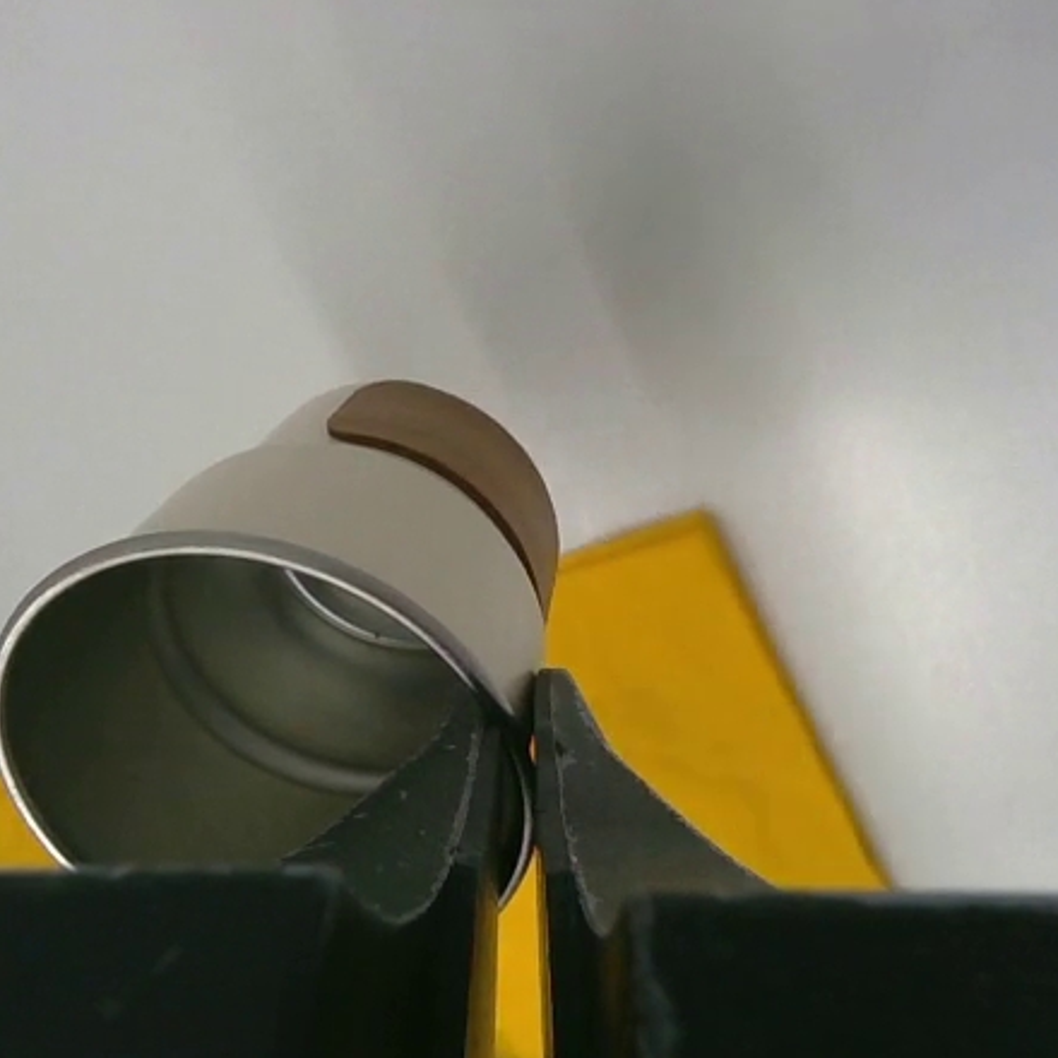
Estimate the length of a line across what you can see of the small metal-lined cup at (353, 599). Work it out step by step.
Actual size ≈ 9.5 cm
Opposite edges: (5, 779), (548, 500)
Size in the image = √((548 - 5)² + (779 - 500)²) = 610 px
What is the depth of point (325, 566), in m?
0.12
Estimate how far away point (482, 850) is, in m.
0.08
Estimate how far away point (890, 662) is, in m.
0.25
